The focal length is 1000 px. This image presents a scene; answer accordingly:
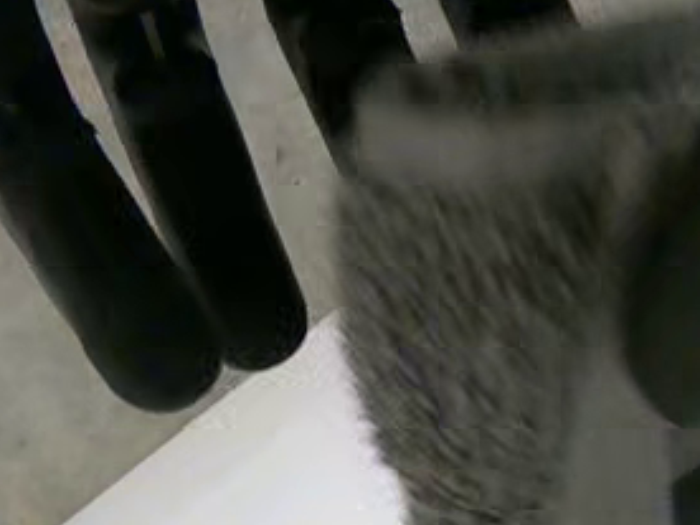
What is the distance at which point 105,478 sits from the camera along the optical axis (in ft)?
2.125

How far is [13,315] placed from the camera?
2.069 feet

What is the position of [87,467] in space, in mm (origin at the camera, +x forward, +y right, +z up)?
(646, -168, -133)

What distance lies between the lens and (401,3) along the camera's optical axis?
658 mm

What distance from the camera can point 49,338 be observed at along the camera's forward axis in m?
0.635

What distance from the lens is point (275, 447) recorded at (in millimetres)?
474

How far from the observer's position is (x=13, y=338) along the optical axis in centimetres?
63.2

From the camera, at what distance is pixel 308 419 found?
48.0cm

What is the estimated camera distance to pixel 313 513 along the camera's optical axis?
0.368m

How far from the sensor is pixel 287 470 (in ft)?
1.414
